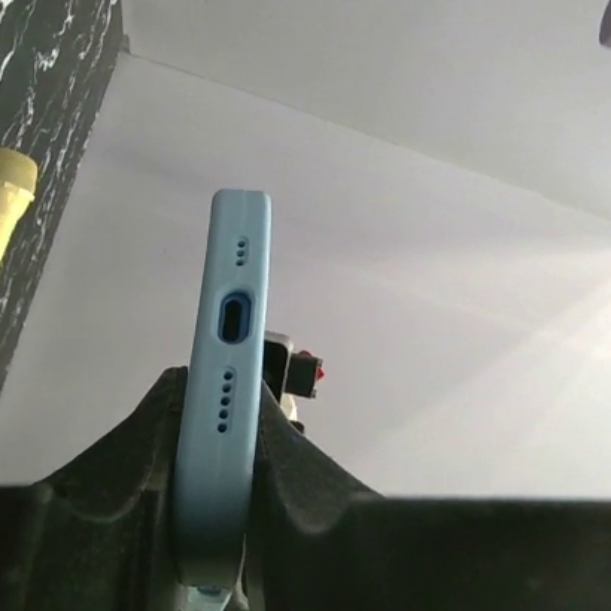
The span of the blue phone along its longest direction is 7.3 centimeters.
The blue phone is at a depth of 8.5 centimeters.
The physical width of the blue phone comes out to 1.2 centimeters.
